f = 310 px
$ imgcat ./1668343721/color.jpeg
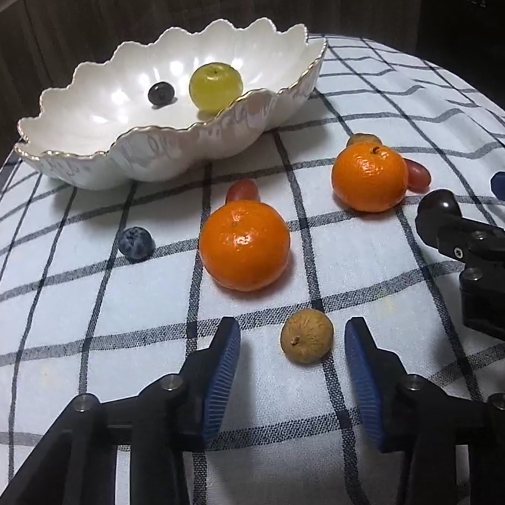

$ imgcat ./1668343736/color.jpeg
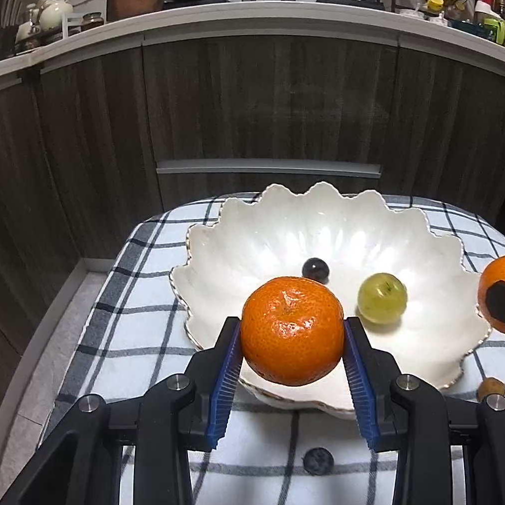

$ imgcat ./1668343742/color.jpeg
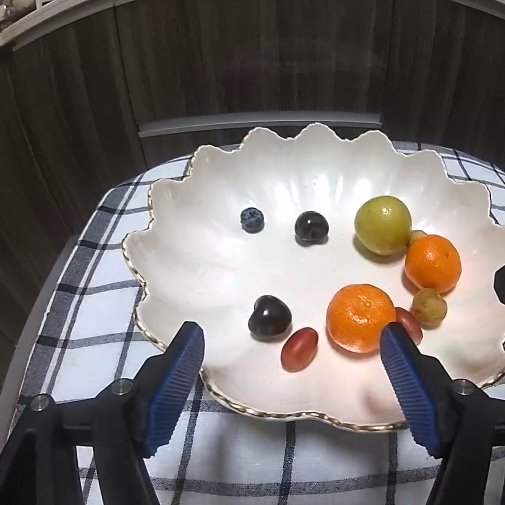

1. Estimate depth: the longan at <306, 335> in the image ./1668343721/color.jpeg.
I'd say 12.0 cm.
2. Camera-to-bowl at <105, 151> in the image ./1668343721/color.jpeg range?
It's 14.2 cm away.
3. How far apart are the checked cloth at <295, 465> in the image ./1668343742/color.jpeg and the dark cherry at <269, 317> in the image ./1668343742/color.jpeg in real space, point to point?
About 9.5 cm apart.
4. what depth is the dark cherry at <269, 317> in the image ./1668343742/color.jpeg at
It's about 19.0 cm away.
